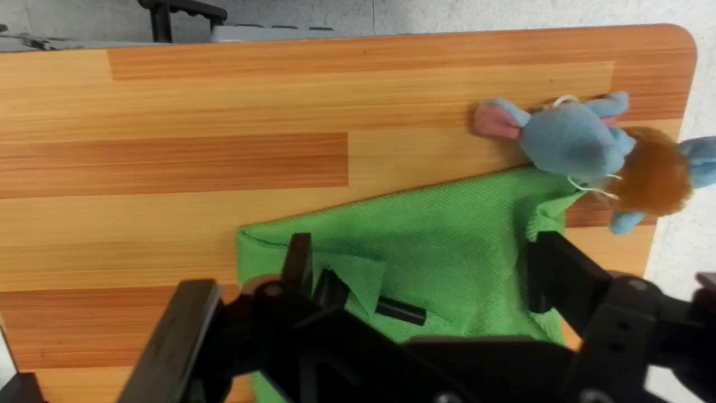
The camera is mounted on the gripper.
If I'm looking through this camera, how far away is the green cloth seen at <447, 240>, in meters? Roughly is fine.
0.24

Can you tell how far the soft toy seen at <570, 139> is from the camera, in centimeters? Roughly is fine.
19

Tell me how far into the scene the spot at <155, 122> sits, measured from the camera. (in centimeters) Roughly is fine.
22

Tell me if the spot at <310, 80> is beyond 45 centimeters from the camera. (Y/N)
N

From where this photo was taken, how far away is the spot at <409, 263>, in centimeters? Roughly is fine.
24

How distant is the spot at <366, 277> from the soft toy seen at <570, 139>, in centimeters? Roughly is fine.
12

